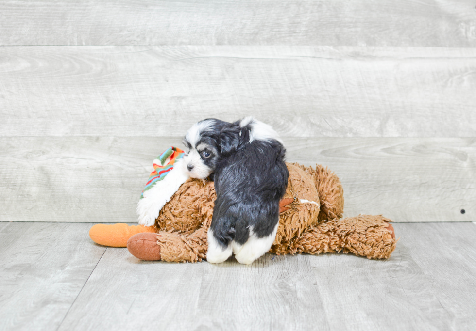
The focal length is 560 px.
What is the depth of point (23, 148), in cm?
99.6
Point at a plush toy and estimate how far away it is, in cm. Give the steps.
Position in the image: (293, 228)
Endpoints: (89, 233), (388, 219)
Size in pixels = √((388 − 89)² + (233 − 219)²) = 299 px
Actual size ≈ 47.0 cm
Distance from the camera = focal length × actual size ÷ size in pixels = 560 × 47.0 ÷ 299 = 88.0 cm
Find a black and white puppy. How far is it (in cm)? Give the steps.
Position in the image: (240, 183)
Endpoints: (231, 124), (248, 263)
Size in pixels = √((248 − 231)² + (263 − 124)²) = 140 px
Actual size ≈ 20.6 cm
Distance from the camera = focal length × actual size ÷ size in pixels = 560 × 20.6 ÷ 140 = 82.4 cm
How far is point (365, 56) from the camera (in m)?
0.984
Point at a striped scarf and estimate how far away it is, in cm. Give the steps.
Position in the image: (162, 166)
Endpoints: (140, 197), (178, 148)
Size in pixels = √((178 − 140)² + (197 − 148)²) = 62 px
Actual size ≈ 10.1 cm
Distance from the camera = focal length × actual size ÷ size in pixels = 560 × 10.1 ÷ 62 = 91.2 cm
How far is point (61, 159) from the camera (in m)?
1.001
